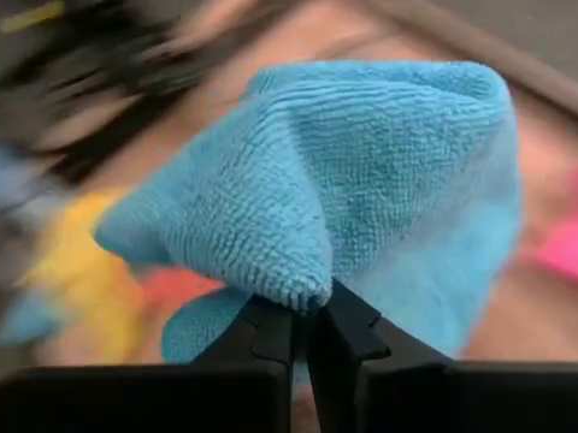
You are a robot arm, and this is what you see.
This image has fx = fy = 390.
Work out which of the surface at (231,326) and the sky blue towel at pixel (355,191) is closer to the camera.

the surface at (231,326)

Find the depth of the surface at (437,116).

approximately 11 centimeters

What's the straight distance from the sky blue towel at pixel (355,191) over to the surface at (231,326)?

approximately 6 centimeters

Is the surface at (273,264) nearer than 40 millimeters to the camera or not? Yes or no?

no

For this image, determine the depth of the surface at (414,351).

approximately 6 centimeters

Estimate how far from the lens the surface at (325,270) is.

approximately 9 centimeters

